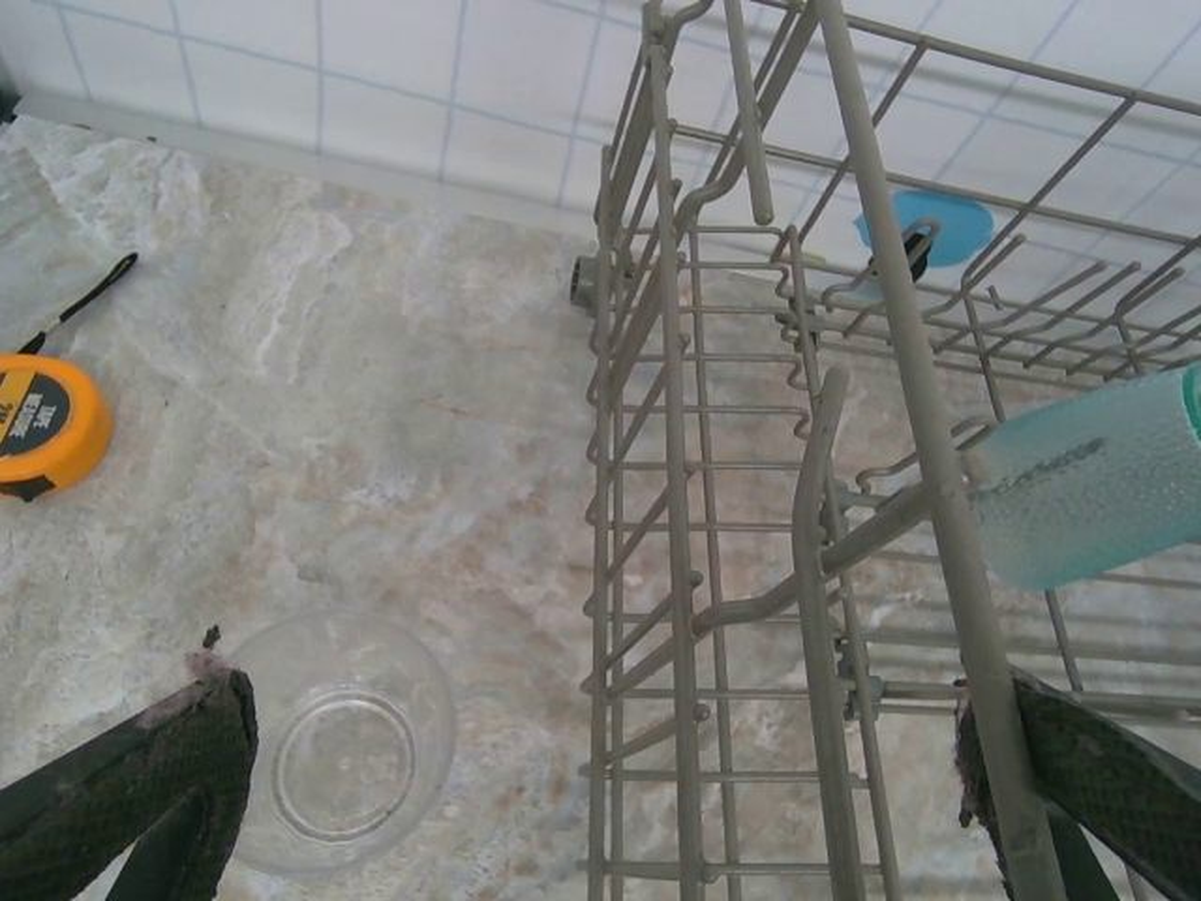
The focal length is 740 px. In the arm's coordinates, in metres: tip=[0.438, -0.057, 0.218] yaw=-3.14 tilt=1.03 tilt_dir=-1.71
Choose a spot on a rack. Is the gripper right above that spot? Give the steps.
Rack: at (757, 511)
Going straight down, the gripper lands at: (471, 826)
Gap right in the image ≈ 0.129 m
Gap up in the image ≈ 0.144 m
Image right, in the arm's axes = (cos(yaw), sin(yaw)) = (cos(-3.14), sin(-3.14)) = (-1.000, -0.002)
Image up, in the arm's axes = (-sin(yaw), cos(yaw)) = (0.002, -1.000)
Move = gap right × image right + gap up × image up = 0.129 × (-1.000, -0.002) + 0.144 × (0.002, -1.000) = (-0.129, -0.144) m
Target = tip + move = (0.438, -0.057) + (-0.129, -0.144) = (0.309, -0.201) m
Distance to move = √((-0.129)² + (-0.144)²) = 0.193 m
Lined up (within 0.02 m)? 0.193 ≥ 0.02, so no
